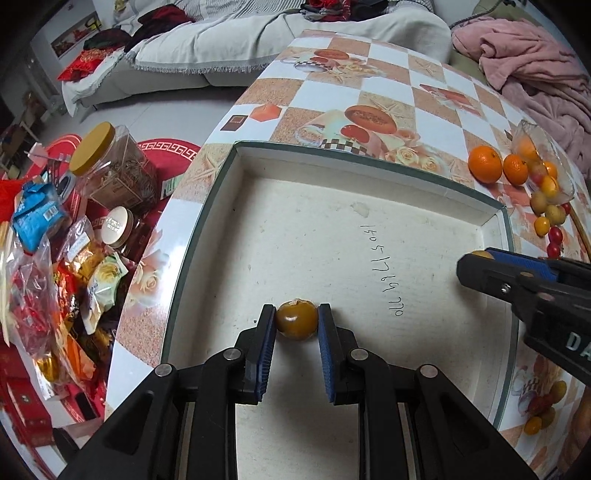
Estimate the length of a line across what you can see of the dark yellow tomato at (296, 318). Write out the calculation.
Physical size ≈ 2.2 cm
Opposite edges: (296, 298), (296, 340)
Size in the image = 340 - 298 = 42 px
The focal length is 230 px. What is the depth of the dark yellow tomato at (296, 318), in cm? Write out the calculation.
Distance from the camera = focal length · physical size / size in the image = 230 · 2.2 / 42 = 12.0 cm
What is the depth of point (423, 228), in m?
0.148
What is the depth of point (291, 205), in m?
0.155
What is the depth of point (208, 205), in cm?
12.2
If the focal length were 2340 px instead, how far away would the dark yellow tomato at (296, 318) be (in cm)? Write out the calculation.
Distance from the camera = focal length · physical size / size in the image = 2340 · 2.2 / 42 = 122.6 cm
